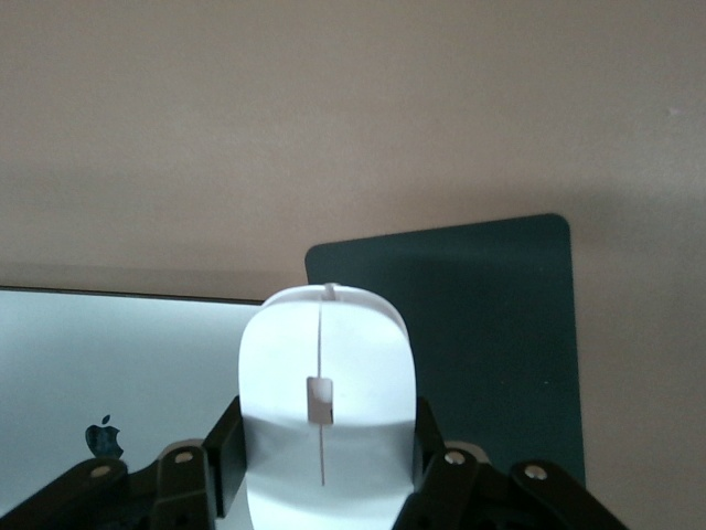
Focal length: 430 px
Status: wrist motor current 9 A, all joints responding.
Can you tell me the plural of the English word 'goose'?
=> The plural of 'goose' is 'geese'.
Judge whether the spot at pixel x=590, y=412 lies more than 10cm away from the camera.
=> yes
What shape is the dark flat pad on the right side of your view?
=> It is a rectangle with rounded corners.
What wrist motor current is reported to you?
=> The reported wrist motor current is 9 A.
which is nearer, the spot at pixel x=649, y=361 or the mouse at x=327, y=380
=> mouse at x=327, y=380
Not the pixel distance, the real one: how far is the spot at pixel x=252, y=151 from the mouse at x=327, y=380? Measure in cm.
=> 18.8
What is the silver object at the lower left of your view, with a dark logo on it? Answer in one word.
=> Laptop
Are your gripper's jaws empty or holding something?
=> They are holding a white computer mouse.
